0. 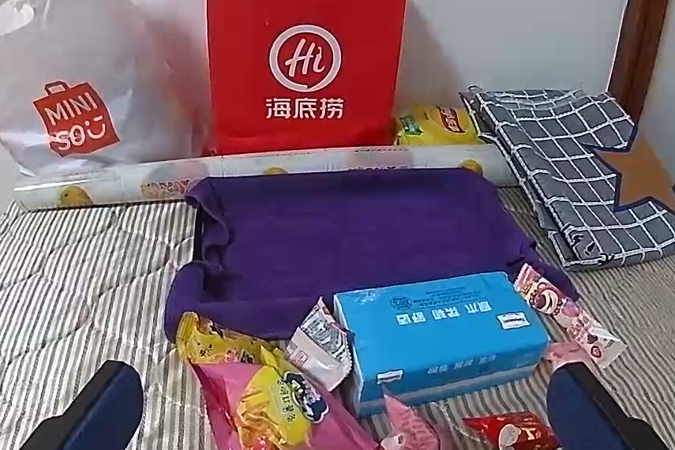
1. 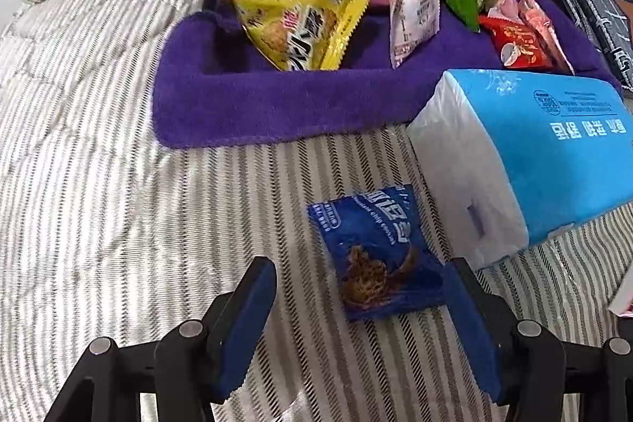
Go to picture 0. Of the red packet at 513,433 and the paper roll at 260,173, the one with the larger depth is the paper roll.
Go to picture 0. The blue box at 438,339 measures 95mm across.
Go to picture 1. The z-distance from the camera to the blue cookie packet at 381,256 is 138mm.
